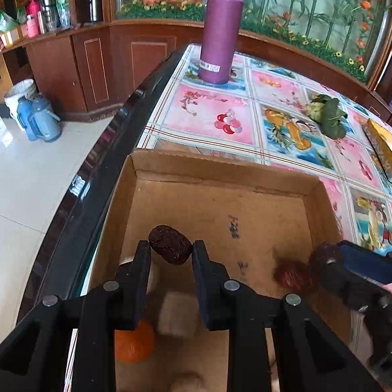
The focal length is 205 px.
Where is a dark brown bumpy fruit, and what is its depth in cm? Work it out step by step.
Position in the image: (169, 244)
Endpoints: (152, 229), (188, 259)
Size in the image = √((188 - 152)² + (259 - 229)²) = 47 px
Real size ≈ 2.9 cm
Depth = focal length · real size / size in the image = 205 · 2.9 / 47 = 12.6 cm
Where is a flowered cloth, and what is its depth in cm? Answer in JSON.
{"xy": [272, 109], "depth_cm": 31.4}
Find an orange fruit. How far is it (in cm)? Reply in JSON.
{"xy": [133, 343], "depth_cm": 10.2}
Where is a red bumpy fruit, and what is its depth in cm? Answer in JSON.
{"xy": [292, 273], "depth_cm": 13.8}
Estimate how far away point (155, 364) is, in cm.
11.4
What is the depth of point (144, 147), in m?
0.237
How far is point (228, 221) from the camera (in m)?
0.187
